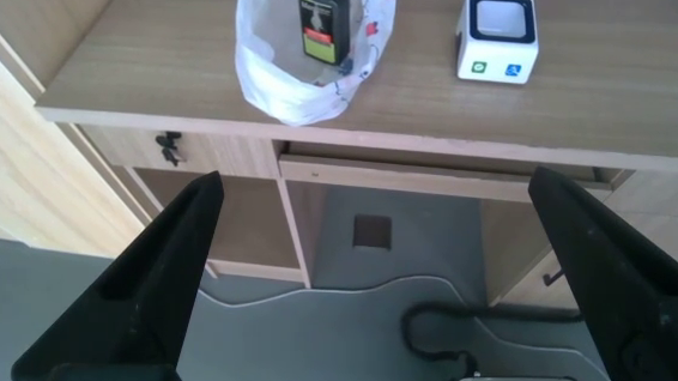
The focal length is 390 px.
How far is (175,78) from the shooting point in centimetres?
56.6

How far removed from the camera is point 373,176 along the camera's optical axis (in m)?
0.61

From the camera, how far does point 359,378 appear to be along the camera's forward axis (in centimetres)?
100.0

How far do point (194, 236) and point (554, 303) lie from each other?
1112 mm

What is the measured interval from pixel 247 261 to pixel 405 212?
20.34 inches

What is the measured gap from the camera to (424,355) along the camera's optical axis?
102.3cm

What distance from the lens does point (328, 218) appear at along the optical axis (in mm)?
1255

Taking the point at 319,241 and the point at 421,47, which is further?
the point at 319,241

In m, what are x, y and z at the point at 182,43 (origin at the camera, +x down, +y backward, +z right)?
(-0.226, -0.611, -0.242)

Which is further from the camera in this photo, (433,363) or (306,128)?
(433,363)

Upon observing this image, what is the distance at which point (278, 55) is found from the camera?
56.9cm

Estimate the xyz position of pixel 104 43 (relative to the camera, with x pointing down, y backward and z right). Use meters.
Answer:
(-0.228, -0.613, -0.365)

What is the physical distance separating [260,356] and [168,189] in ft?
1.68

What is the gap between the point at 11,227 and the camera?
3.461 ft

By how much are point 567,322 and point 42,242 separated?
1.50 m

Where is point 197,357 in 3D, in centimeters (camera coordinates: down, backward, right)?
(44.7, -103.7, -38.0)

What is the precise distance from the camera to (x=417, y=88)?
1.811 feet

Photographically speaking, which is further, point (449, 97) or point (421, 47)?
point (421, 47)

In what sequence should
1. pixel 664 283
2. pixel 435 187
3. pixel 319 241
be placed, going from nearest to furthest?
pixel 664 283 < pixel 435 187 < pixel 319 241

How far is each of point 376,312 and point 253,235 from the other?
0.40 metres

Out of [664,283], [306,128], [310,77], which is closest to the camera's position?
[664,283]

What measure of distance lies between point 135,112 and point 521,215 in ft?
2.65

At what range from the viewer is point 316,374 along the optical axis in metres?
1.01
